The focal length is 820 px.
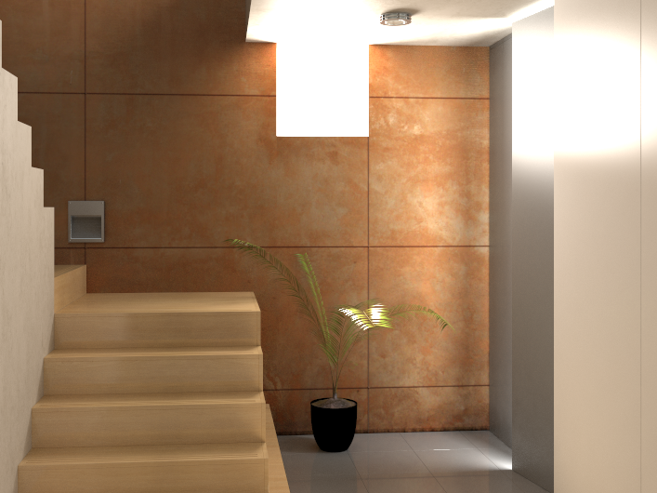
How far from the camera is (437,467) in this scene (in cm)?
474

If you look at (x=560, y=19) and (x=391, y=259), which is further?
(x=391, y=259)

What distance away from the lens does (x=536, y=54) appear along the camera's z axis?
4362 millimetres

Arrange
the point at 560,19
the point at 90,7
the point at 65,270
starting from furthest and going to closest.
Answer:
1. the point at 90,7
2. the point at 65,270
3. the point at 560,19

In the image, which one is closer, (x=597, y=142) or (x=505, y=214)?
(x=597, y=142)

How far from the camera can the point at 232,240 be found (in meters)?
5.26

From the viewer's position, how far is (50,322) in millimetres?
4083

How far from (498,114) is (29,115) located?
2.96 meters

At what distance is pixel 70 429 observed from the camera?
372 centimetres

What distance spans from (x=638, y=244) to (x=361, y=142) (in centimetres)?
253

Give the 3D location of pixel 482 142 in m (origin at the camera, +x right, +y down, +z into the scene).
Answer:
(1.02, -0.68, 5.44)

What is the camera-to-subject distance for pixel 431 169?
17.7ft

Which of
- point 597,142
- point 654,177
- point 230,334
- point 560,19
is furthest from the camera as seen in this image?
point 230,334

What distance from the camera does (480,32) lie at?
4.97 m

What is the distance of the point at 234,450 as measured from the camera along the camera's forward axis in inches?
145

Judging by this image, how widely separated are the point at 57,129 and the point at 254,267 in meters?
1.51

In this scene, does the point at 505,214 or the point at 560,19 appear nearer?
the point at 560,19

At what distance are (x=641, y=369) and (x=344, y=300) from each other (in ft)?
8.26

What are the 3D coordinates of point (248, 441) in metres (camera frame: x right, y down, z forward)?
(-0.37, 0.89, 3.82)

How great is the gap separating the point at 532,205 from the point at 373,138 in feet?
4.28

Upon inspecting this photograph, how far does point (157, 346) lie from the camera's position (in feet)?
13.9

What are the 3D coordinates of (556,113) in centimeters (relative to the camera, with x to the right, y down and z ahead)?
(105, -61, 381)

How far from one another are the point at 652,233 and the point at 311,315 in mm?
2438
